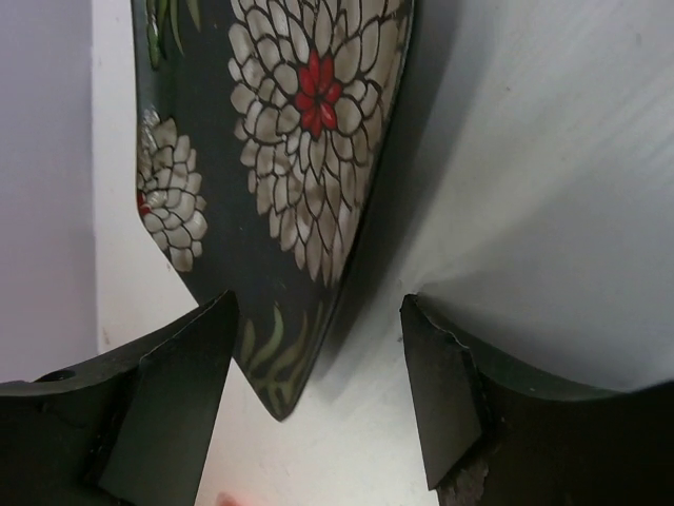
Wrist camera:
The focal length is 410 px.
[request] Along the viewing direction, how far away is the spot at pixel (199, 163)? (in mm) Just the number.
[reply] 238
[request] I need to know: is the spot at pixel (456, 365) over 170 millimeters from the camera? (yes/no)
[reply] no
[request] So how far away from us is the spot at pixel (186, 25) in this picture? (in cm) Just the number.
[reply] 20.5
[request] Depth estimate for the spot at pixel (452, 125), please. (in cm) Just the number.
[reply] 12.1
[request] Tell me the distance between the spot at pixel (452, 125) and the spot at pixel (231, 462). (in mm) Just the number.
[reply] 328
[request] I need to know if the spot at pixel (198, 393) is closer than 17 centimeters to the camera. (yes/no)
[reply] yes
